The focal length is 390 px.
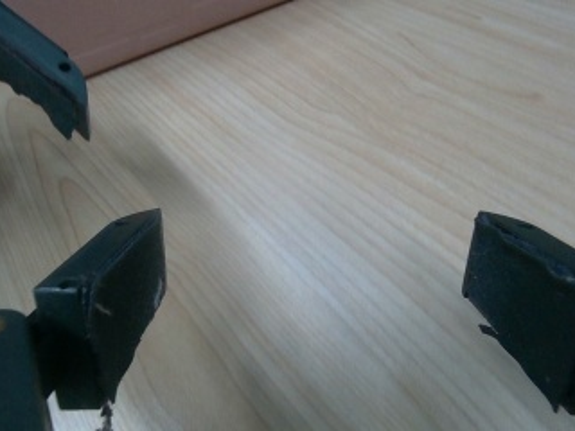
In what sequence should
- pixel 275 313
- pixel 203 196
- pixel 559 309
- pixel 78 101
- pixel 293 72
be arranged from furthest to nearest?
pixel 293 72 > pixel 203 196 > pixel 275 313 > pixel 78 101 > pixel 559 309

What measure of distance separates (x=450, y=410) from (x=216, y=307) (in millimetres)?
82

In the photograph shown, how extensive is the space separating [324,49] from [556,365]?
22.9cm

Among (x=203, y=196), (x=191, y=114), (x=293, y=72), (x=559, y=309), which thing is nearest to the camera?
(x=559, y=309)

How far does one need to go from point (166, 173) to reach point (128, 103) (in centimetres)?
6.7

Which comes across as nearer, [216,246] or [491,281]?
[491,281]

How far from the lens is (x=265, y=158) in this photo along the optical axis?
0.189 metres

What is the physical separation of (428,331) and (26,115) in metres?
0.234

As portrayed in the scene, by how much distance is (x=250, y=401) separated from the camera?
0.121 meters

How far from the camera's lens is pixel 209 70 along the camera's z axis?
0.240 m

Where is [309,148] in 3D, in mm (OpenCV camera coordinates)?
(11, -33, 194)

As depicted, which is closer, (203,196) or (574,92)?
(203,196)

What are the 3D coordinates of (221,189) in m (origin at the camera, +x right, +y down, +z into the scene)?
(-0.030, -0.012, 0.178)

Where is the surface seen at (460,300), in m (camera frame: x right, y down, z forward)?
(0.062, 0.031, 0.141)

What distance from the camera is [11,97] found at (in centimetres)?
22.8

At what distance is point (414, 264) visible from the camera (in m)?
0.151

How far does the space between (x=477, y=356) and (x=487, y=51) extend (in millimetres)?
201

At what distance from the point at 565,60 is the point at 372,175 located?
0.160 m

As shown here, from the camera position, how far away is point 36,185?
0.182 metres

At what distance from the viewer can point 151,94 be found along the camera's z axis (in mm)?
226

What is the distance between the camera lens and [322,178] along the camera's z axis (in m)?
0.181

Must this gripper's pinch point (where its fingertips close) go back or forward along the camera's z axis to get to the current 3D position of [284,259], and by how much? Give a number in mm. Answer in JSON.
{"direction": "forward", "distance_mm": 41}

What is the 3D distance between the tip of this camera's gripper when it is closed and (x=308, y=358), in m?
0.044

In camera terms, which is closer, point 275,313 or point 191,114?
point 275,313

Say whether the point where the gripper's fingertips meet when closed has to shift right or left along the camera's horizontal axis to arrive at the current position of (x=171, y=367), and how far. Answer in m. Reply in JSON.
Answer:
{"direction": "left", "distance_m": 0.044}

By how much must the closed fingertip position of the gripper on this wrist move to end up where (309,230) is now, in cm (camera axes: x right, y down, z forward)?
(0.4, 0.0, 5.0)

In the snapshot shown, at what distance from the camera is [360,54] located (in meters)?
0.248
